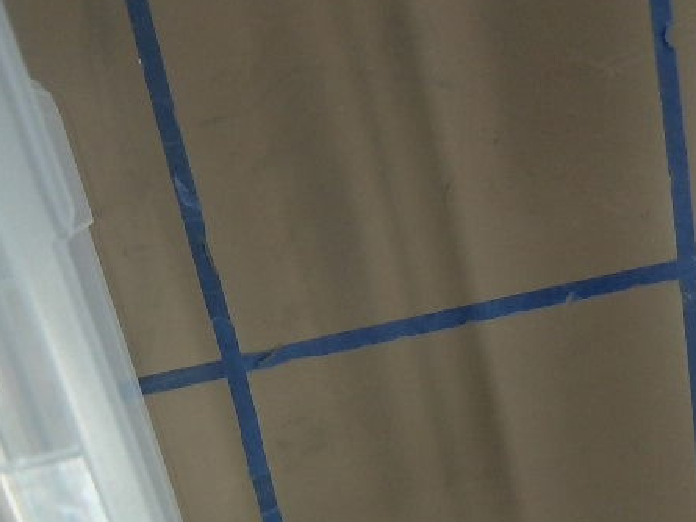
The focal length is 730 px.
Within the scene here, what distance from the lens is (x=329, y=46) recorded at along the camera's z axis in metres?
0.344

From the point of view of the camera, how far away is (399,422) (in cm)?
37.7

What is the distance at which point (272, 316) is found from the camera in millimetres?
363

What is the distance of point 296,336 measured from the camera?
36.6 cm

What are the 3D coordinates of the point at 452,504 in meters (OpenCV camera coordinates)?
(0.057, 0.132, 0.387)

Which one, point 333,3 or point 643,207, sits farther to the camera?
point 643,207

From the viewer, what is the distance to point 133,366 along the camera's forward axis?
0.364m

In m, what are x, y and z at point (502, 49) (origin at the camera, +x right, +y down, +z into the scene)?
(0.073, -0.099, 0.349)

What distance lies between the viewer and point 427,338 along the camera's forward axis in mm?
370

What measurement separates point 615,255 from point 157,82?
23.9cm

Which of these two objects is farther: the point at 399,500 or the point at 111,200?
the point at 399,500

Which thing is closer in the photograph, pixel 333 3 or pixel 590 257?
pixel 333 3

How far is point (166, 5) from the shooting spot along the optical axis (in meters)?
0.336

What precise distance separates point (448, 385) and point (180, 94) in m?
0.195

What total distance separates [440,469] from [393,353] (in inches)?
2.76

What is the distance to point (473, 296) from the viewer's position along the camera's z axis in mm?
368

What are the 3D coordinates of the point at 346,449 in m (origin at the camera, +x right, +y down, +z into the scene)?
(-0.001, 0.099, 0.378)

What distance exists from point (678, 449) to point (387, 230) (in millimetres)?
200

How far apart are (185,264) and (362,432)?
0.125 meters

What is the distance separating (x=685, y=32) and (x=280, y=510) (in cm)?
31.3

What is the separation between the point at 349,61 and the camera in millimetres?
345
